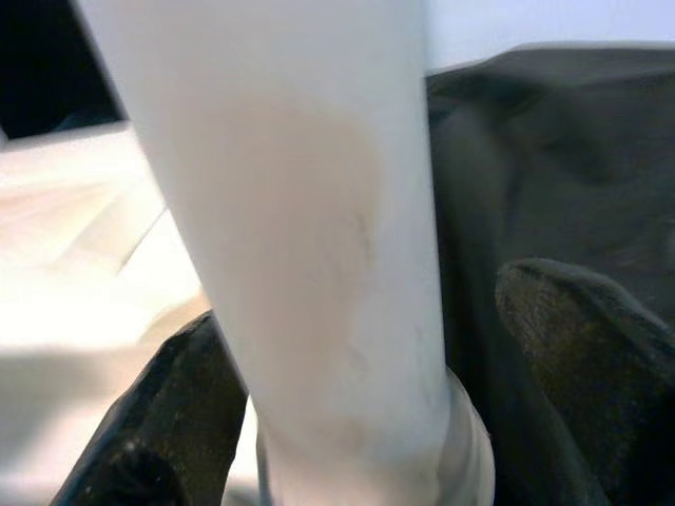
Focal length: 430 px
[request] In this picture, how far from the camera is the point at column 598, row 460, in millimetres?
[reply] Depth: 69 mm.
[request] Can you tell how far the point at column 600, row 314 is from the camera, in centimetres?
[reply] 7.1 cm, roughly.
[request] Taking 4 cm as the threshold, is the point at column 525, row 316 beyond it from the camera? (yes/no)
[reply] yes
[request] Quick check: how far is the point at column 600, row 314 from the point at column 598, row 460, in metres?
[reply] It comes to 0.023 m.
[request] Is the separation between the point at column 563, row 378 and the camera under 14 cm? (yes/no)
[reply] yes
